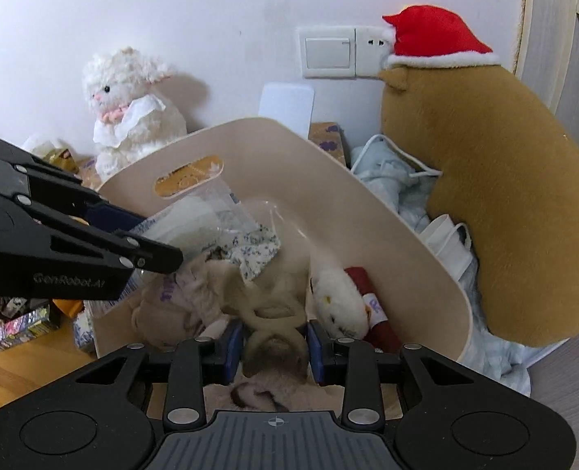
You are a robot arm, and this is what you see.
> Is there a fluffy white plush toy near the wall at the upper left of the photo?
Yes, a fluffy white plush toy is near the wall at the upper left.
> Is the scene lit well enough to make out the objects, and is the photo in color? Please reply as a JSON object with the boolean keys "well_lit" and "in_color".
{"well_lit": true, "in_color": true}
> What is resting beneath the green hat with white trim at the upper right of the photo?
The hat is red; a brown object is beneath it.
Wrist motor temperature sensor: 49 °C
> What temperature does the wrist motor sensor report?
The wrist motor sensor reports a temperature of 49 °C.
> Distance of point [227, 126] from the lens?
That's 30.1 cm.
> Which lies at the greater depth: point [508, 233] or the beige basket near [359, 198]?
Point [508, 233] is further away.
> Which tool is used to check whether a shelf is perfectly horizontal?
A spirit level.
